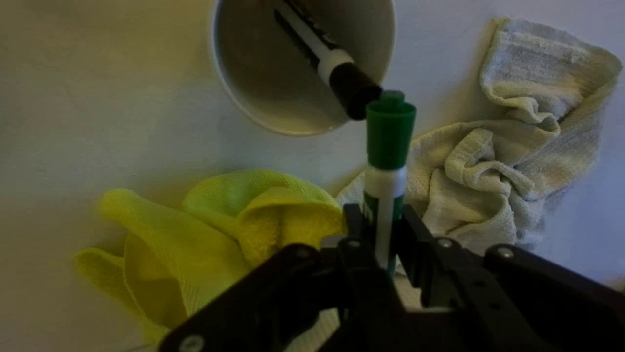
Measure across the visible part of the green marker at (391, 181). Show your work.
Real span: about 1.6 cm
Edges: (365, 178), (406, 183)
Apparent span = sqrt((406 - 365)^2 + (183 - 178)^2) = 41 px
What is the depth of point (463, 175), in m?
0.31
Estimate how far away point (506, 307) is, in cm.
8.8
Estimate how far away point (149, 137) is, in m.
0.25
